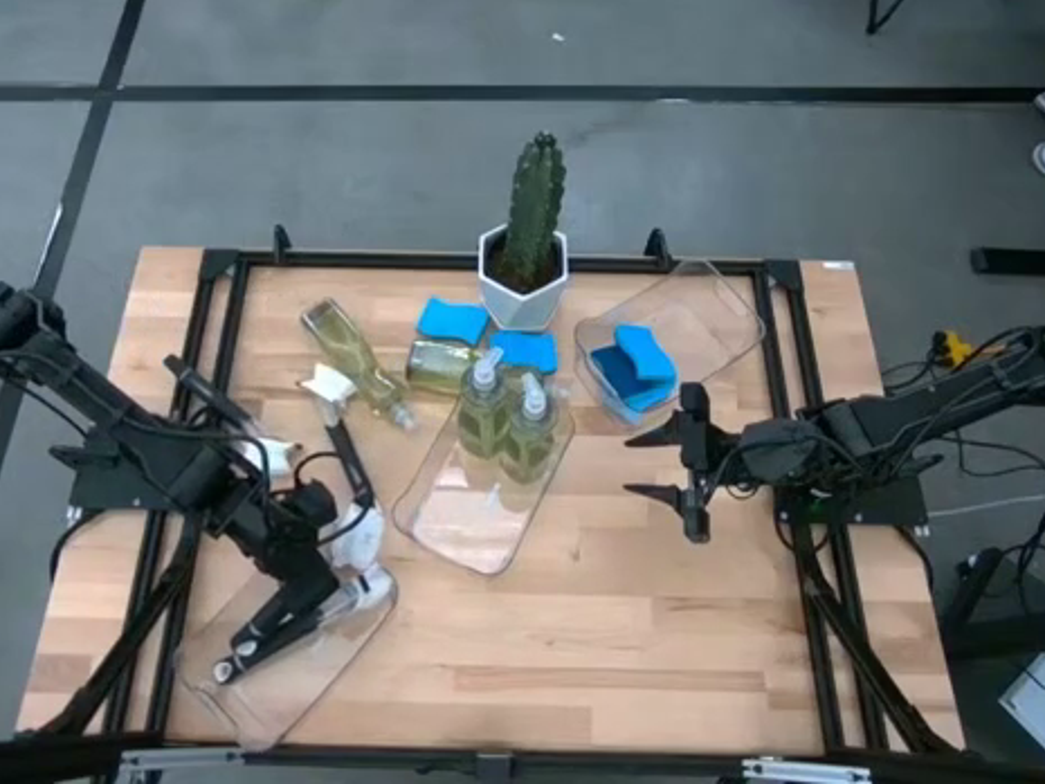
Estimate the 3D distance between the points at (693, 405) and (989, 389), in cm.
29.6
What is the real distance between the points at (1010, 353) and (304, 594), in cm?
78.5
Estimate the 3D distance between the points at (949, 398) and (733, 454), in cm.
22.2
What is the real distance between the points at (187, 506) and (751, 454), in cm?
56.5
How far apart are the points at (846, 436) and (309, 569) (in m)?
0.601
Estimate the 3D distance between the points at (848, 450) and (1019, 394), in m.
0.179
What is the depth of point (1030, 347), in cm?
73.2
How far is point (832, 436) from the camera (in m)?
0.764
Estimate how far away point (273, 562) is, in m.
0.710
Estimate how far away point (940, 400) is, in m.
0.744
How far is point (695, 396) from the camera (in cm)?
84.8
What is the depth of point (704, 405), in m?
0.848
